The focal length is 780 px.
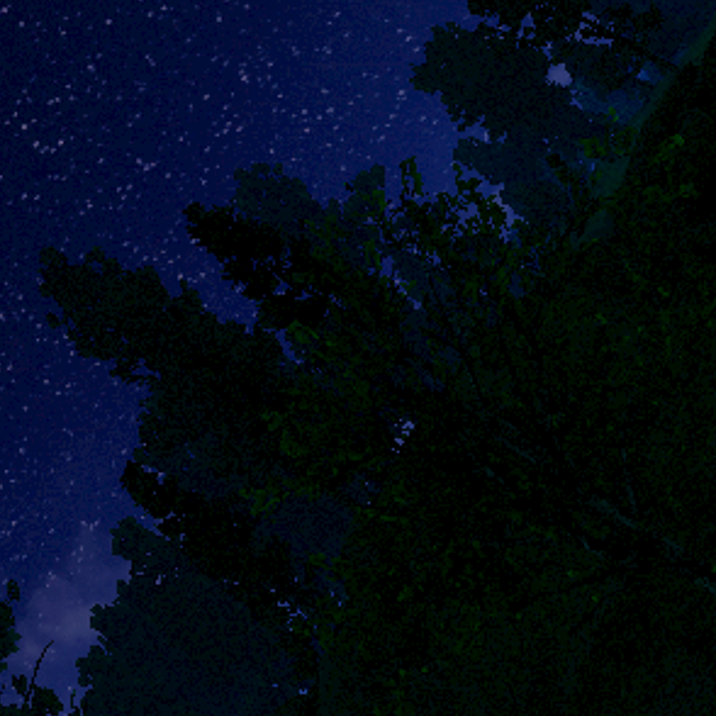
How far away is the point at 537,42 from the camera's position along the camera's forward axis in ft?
186

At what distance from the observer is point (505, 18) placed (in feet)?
189

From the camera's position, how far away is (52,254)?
6729 centimetres

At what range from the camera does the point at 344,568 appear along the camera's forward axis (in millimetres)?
9570
